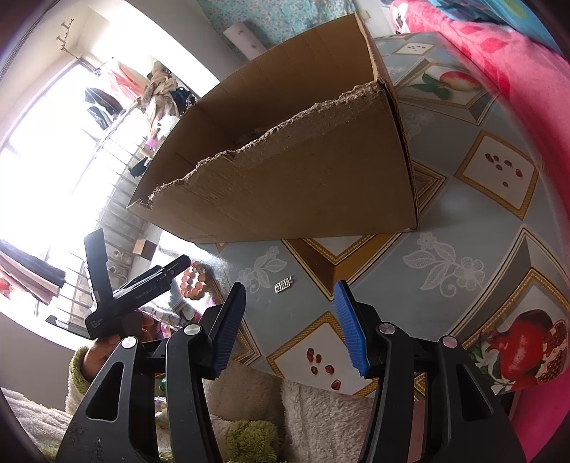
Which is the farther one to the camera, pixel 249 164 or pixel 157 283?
pixel 157 283

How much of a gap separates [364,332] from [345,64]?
285mm

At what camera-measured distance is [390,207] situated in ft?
0.39

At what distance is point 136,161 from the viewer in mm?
2046

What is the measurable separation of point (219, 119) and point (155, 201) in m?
0.23

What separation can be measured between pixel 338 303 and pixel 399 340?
0.149 feet

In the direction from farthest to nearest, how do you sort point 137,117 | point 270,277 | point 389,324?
point 137,117 → point 270,277 → point 389,324

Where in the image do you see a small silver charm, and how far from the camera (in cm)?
[284, 286], 18.2 cm

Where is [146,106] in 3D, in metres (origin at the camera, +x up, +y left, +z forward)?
(1.275, 1.438, 1.555)

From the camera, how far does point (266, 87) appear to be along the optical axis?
0.872 ft

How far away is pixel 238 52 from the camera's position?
1526mm

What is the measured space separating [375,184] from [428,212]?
6.8 cm

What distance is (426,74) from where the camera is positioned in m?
0.19

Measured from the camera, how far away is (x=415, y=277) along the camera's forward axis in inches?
4.96

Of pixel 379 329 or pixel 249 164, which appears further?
pixel 249 164

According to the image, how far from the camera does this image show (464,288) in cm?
10.2

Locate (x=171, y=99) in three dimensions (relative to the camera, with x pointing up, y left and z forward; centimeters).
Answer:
(125.7, 111.0, 153.3)

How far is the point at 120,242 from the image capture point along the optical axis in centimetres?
188.1
